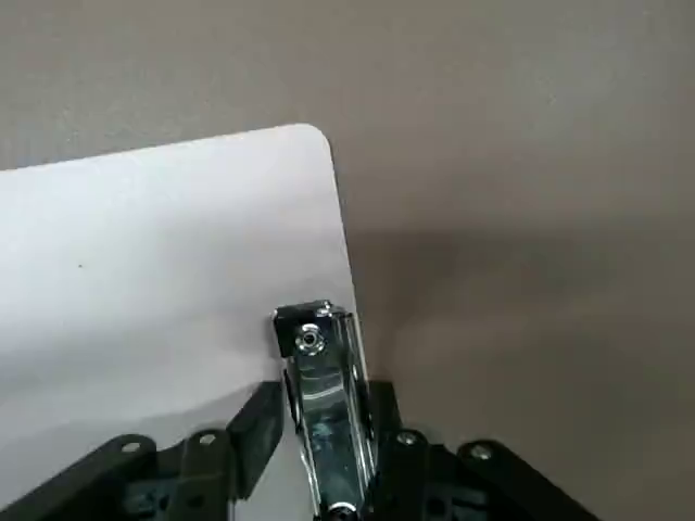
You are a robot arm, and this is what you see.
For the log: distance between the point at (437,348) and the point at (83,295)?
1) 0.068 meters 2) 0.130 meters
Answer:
2)
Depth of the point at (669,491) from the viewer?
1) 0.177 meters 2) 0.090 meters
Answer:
1)
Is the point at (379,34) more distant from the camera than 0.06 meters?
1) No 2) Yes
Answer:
2)
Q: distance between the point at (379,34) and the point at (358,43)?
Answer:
0.008 meters
